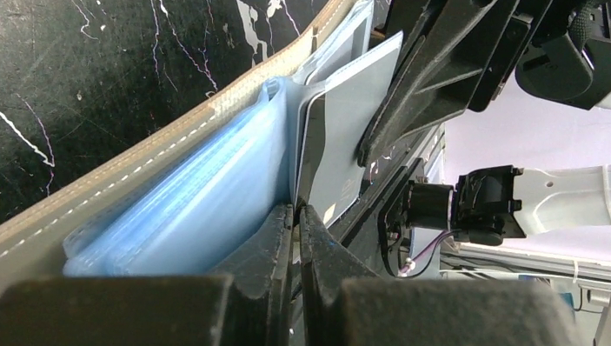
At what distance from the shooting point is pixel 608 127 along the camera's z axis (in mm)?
621

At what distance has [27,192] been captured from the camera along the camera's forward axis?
0.406 feet

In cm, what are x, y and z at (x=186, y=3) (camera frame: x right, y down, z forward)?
(-5.7, -8.2, 17.8)

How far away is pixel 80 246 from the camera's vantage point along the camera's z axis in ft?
0.239

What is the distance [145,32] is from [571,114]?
0.710 metres

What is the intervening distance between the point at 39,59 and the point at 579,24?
275 millimetres

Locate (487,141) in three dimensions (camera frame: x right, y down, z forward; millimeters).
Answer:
(350, -61, 724)

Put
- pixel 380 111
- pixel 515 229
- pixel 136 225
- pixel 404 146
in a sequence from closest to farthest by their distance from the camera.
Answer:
pixel 136 225 → pixel 380 111 → pixel 515 229 → pixel 404 146

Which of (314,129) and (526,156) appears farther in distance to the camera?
(526,156)

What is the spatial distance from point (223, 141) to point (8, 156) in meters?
0.081

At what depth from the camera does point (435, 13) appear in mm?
157

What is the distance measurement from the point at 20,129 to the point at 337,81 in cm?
10.5

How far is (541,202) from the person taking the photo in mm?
407

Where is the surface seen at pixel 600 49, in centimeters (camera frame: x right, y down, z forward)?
(18.2, -7.6, 22.9)

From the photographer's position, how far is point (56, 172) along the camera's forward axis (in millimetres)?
131

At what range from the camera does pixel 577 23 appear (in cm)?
22.0

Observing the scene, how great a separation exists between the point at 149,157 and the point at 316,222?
0.055m

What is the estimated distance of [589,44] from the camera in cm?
22.8

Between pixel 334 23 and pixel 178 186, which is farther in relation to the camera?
pixel 334 23

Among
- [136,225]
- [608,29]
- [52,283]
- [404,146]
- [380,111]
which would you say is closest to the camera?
[52,283]

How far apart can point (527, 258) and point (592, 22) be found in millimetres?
645

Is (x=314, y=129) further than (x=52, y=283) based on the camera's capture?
Yes

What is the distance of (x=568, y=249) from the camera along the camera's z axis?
730 mm
